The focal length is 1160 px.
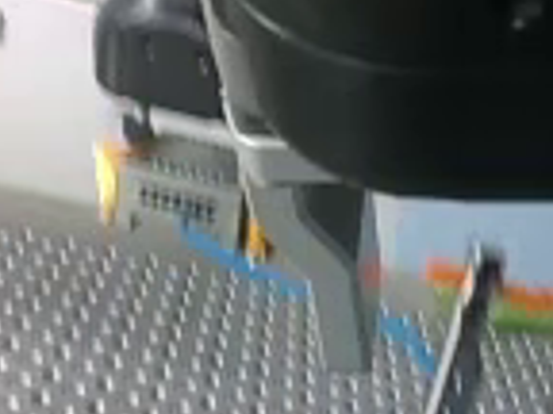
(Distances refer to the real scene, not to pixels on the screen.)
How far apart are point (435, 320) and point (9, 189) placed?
9.46 inches

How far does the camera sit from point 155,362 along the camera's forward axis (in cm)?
50.7

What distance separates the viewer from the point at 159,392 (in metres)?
0.485

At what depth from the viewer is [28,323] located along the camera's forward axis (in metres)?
0.519

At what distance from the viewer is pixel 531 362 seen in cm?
59.3

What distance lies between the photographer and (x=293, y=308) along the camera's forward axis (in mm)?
596

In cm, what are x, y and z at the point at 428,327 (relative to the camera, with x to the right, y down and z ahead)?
(7.8, 6.3, 60.8)

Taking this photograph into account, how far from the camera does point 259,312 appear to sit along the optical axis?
1.904 feet

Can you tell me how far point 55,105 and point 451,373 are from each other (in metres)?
0.980

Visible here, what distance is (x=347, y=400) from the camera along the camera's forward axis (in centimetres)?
50.8

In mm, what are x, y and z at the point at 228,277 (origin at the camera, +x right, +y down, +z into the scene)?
(-24, 37, 616)

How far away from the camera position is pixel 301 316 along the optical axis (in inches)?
23.12

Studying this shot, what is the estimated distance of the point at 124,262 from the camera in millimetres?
606

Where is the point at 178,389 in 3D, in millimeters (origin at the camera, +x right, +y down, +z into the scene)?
(-40, 75, 491)
